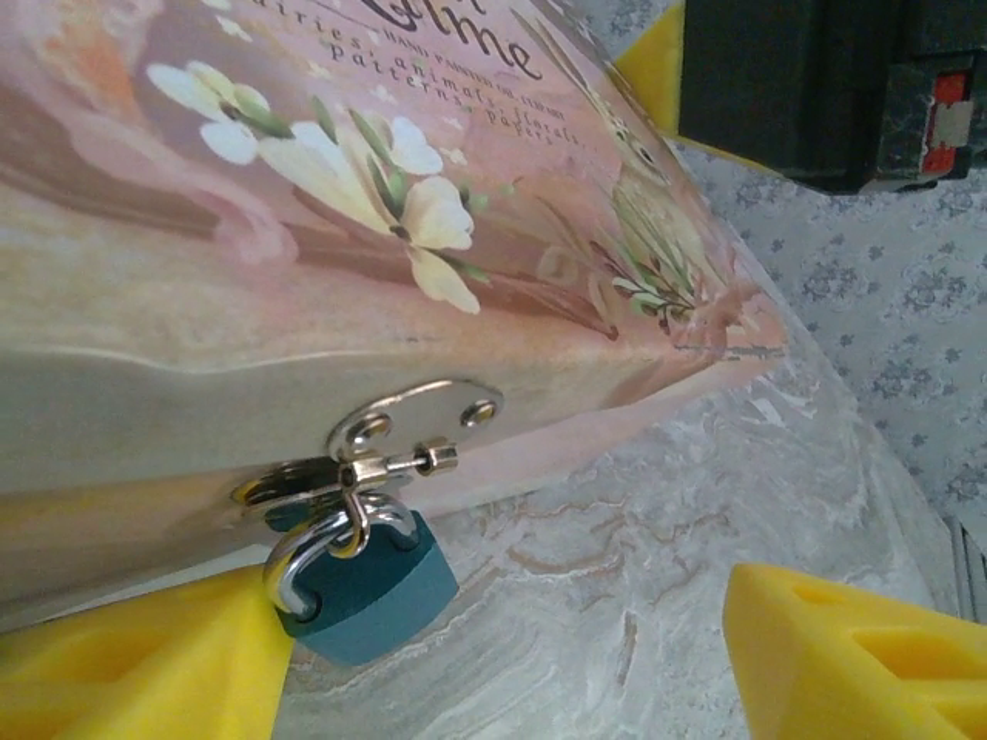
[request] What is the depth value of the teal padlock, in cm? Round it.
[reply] approx. 8 cm
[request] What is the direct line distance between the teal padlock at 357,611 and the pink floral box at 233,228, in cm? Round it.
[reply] approx. 5 cm
